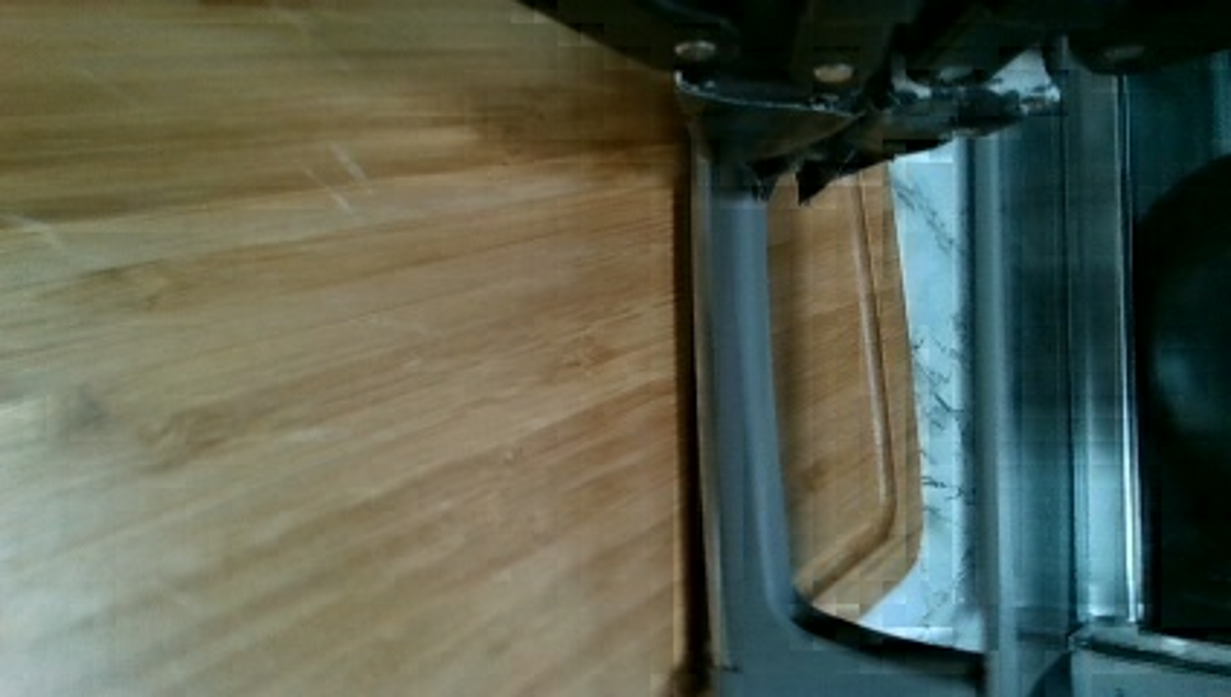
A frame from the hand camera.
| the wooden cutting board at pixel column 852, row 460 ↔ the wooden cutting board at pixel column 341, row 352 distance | 0.153 m |
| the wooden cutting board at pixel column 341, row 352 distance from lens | 0.147 m |
